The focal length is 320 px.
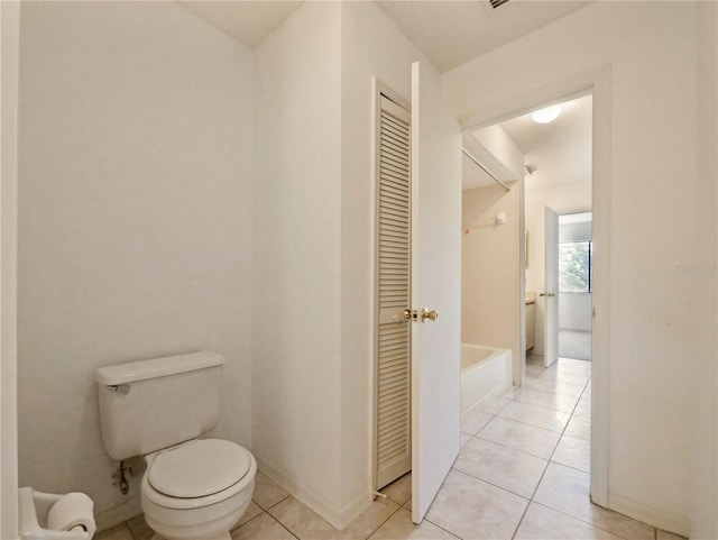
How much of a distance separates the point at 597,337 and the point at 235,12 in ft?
7.83

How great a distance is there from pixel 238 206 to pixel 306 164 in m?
0.53

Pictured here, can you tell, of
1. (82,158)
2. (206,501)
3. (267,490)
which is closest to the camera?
(206,501)

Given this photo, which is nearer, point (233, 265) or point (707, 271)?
point (707, 271)

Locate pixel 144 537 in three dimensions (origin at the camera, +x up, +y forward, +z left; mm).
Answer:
(-1094, 1297, 880)

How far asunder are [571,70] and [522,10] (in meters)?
0.39

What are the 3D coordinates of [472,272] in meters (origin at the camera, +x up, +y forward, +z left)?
(-0.03, 3.54, -1.27)

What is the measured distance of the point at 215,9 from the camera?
5.20 feet

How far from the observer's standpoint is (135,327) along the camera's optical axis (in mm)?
1426

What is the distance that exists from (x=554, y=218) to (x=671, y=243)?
3298mm

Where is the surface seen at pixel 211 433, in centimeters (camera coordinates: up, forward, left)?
(-87, 168, 78)

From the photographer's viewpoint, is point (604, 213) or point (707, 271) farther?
point (604, 213)

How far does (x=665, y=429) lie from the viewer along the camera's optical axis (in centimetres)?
133

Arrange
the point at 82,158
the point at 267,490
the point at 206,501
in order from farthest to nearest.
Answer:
1. the point at 267,490
2. the point at 82,158
3. the point at 206,501

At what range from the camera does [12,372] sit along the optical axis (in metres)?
0.59

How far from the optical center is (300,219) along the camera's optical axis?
5.10 ft

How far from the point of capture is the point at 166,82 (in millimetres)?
1523

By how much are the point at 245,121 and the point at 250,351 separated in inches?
52.3

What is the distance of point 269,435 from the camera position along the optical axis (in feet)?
5.64

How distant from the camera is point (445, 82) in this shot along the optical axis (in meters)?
2.06

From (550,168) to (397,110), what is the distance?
3.22 meters

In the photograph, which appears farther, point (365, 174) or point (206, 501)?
point (365, 174)

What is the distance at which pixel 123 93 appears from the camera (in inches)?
55.3
